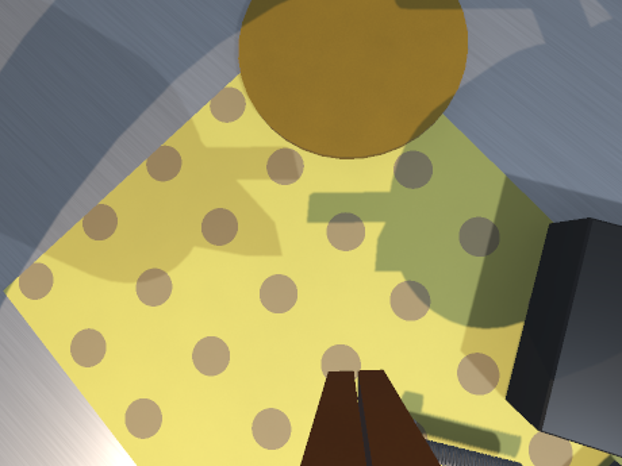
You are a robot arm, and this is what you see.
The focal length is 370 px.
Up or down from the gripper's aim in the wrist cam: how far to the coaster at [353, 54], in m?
0.096 meters up
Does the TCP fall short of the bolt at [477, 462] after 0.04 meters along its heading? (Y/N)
N
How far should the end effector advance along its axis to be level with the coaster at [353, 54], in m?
0.097 meters
